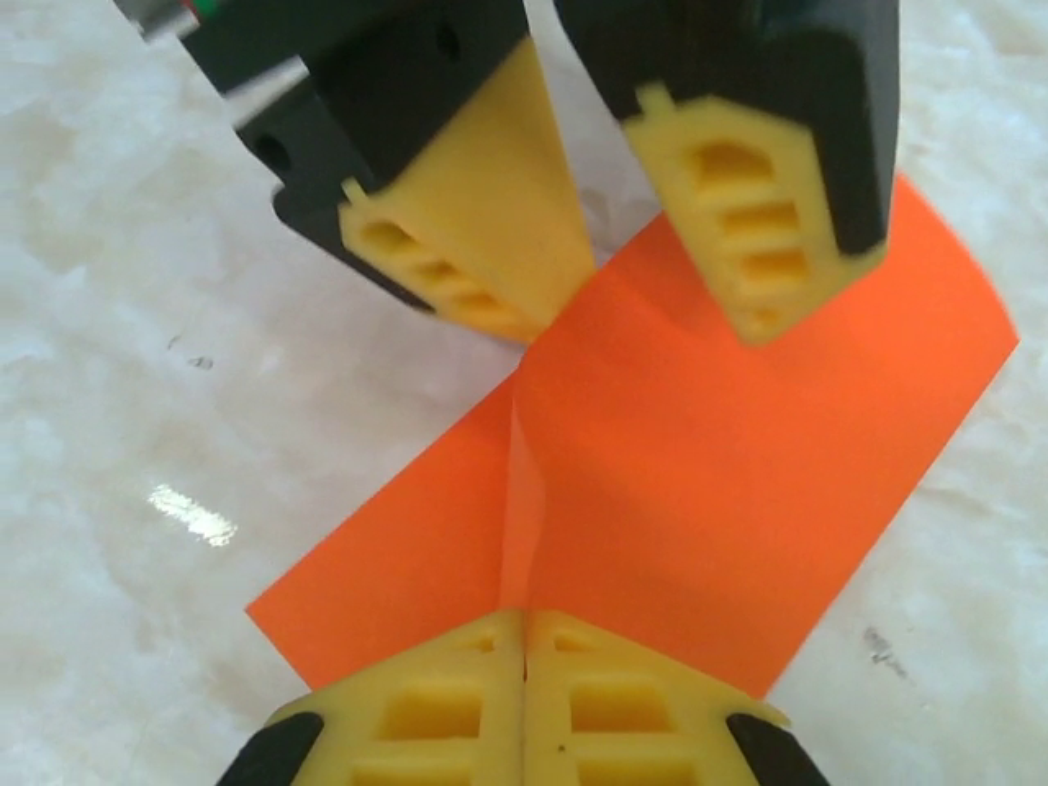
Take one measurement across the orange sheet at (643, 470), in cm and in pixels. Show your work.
True size ≈ 9.2 cm
Edge pixels: (529, 351), (803, 637)
Size in the image = √((803 - 529)² + (637 - 351)²) = 396 px
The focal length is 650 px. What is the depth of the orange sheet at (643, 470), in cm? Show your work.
Depth = focal length × true size / size in the image = 650 × 9.2 / 396 = 15.1 cm
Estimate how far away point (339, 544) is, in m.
0.145
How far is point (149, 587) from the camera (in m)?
0.138
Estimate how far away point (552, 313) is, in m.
0.119
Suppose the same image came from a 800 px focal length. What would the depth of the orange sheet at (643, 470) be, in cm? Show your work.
Depth = focal length × true size / size in the image = 800 × 9.2 / 396 = 18.6 cm
